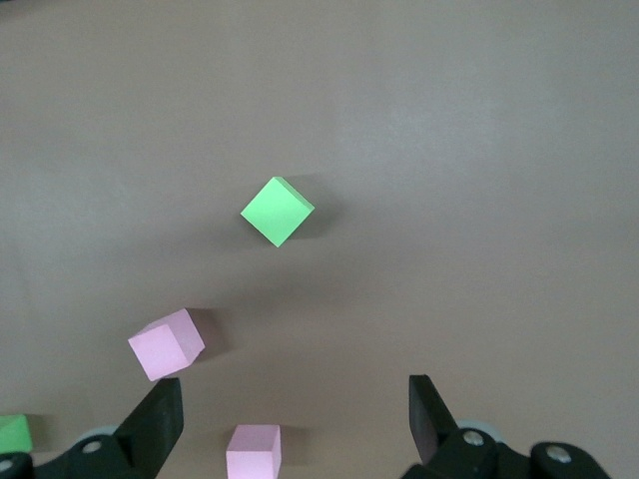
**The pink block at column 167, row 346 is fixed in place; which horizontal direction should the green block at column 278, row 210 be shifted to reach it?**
left

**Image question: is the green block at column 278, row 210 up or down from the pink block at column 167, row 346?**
up

